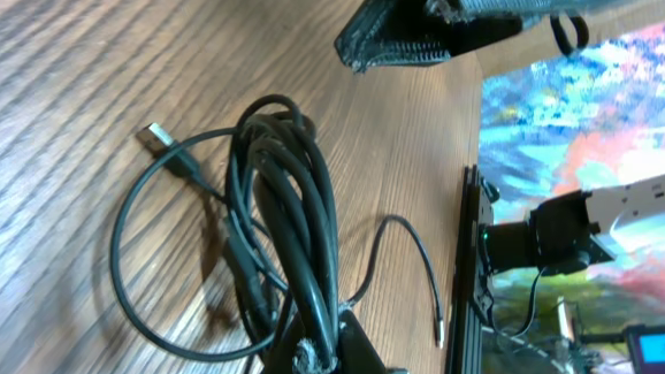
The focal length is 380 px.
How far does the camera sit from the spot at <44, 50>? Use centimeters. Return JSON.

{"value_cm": 15.2}

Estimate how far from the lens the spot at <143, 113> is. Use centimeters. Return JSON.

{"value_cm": 18.3}

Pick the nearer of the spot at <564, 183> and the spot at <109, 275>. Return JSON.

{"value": "spot at <109, 275>"}

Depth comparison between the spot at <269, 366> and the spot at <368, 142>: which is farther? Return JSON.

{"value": "spot at <368, 142>"}

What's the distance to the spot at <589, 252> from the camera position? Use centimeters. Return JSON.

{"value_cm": 40.9}

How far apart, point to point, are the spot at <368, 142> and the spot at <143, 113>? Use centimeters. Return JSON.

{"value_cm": 22.5}

